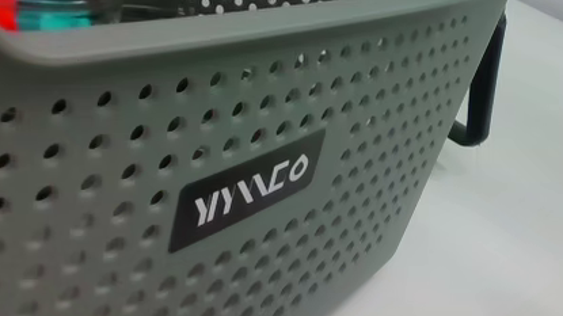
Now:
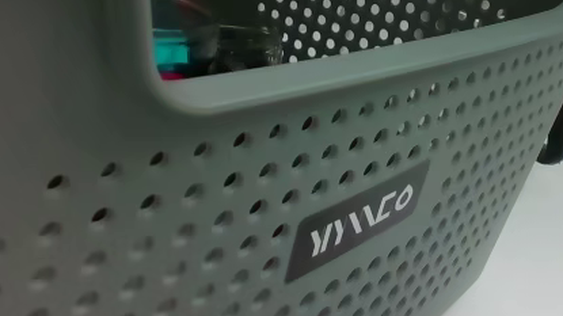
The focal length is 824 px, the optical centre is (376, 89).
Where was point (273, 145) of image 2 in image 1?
[144, 107]
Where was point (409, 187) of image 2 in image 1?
[303, 157]
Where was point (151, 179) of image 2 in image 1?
[3, 137]
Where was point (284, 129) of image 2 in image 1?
[155, 90]
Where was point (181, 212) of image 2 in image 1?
[41, 173]
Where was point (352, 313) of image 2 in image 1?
[248, 287]
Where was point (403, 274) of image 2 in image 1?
[304, 248]
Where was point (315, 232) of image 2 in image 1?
[199, 200]
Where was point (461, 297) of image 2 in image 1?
[376, 275]
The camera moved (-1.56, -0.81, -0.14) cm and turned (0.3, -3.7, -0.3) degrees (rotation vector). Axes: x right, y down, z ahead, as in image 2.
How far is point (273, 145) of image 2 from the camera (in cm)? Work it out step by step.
Match in image 1: (144, 107)
Lens distortion: small
Corrected for the turn = (144, 107) rotated by (-0.3, 3.7, 0.3) degrees = (200, 110)
Disparity in x = 200 - 273 = -73 px
Pixels from centre = 200 - 376 = -176 px
Depth = (focal length * move right - pixels from centre * move ahead) / disparity = (824 * (-1.56) - (-176) * (-0.14)) / (-73) = (-1285.44 - 24.64) / (-73) = -1310.08 / (-73) = 17.9 cm
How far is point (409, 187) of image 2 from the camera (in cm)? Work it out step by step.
Match in image 1: (303, 157)
Lens distortion: small
Corrected for the turn = (303, 157) rotated by (-0.3, 3.7, 0.3) degrees = (356, 161)
Disparity in x = 356 - 409 = -53 px
Pixels from centre = 356 - 376 = -20 px
Depth = (focal length * move right - pixels from centre * move ahead) / disparity = (824 * (-1.56) - (-20) * (-0.14)) / (-53) = (-1285.44 - 2.8) / (-53) = -1288.24 / (-53) = 24.3 cm
